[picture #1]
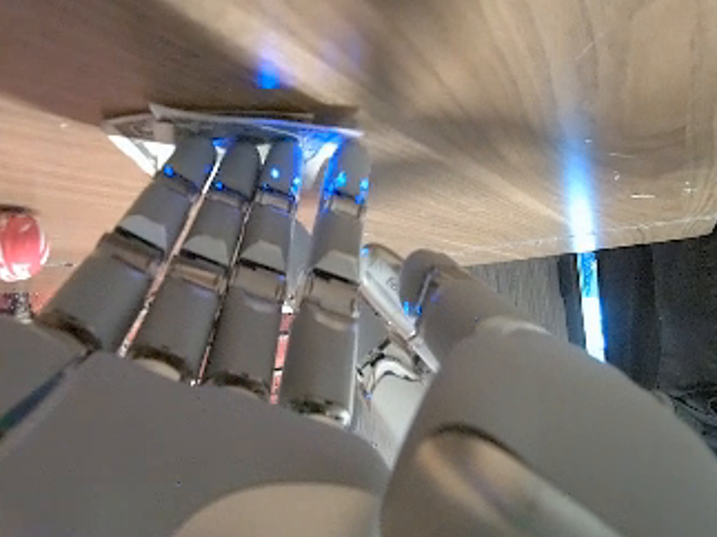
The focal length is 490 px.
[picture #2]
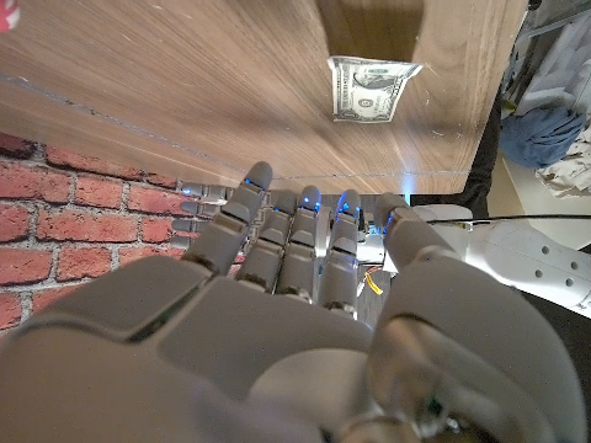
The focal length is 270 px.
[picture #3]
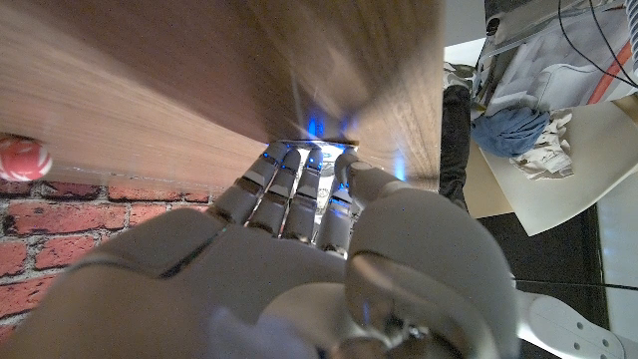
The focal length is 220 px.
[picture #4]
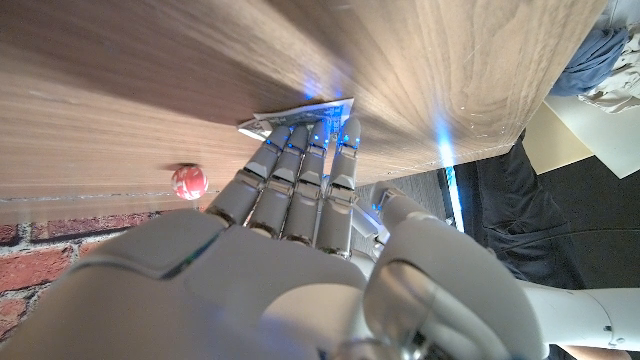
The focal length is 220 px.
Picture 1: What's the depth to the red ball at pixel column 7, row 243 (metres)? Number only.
0.215

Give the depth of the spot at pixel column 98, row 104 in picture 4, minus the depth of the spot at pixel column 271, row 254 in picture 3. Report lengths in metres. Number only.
0.035

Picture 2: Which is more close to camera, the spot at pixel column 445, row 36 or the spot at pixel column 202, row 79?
spot at pixel column 445, row 36

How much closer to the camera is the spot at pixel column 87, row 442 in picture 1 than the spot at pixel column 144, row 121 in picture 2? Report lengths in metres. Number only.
0.349

